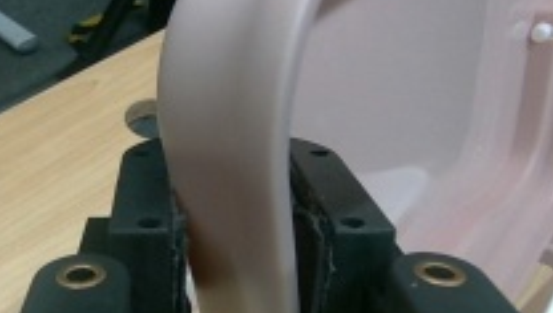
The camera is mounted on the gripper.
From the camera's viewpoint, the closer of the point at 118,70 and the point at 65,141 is the point at 65,141.
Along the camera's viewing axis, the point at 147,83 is 47.9 cm out.
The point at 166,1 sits 155.7 cm from the camera.
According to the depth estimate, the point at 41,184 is 37.9 cm from the camera.
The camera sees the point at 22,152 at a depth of 39.6 cm.
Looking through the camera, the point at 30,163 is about 39.1 cm away.
